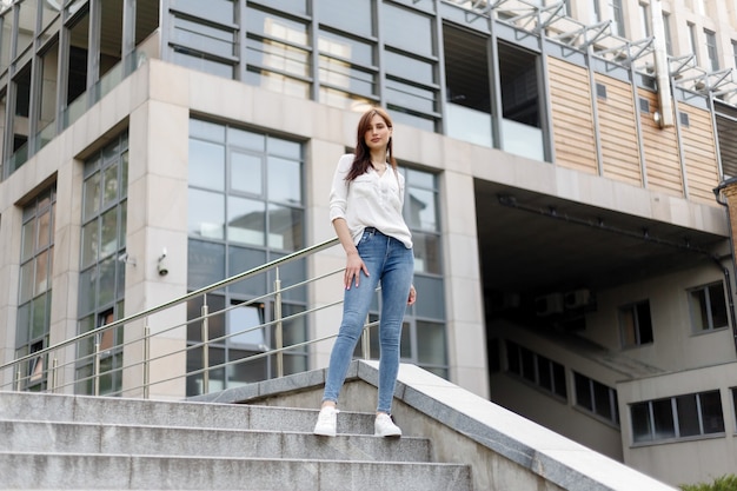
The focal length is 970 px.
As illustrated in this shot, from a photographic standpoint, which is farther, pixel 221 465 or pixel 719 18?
pixel 719 18

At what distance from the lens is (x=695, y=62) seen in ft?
100

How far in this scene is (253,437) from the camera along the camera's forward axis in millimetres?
5516

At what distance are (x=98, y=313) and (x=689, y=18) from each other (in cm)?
2210

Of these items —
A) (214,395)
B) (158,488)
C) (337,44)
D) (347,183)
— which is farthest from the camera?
(337,44)

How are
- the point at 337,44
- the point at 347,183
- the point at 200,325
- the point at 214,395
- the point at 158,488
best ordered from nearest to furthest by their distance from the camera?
the point at 158,488
the point at 347,183
the point at 214,395
the point at 200,325
the point at 337,44

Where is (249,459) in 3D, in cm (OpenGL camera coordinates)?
(-60, -108, -492)

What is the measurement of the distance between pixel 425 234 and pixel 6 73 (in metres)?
12.2

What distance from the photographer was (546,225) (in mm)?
26812

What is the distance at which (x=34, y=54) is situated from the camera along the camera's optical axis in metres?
23.8

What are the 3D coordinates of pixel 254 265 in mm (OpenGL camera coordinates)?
(-2208, -389, -18875)

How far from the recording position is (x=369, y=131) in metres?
5.68

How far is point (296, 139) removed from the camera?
20062mm

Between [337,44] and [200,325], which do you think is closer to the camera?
[200,325]

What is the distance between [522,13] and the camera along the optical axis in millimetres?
25219

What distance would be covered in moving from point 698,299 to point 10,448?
28369 millimetres

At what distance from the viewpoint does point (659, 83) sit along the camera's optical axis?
26.8 meters

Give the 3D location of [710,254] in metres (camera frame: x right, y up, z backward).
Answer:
(10.25, -0.28, -29.11)

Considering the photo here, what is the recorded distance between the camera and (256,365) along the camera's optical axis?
711 inches

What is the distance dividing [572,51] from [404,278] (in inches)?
827

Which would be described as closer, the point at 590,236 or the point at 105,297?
the point at 105,297

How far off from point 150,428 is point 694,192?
2470 cm

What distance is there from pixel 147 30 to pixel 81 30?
3949mm
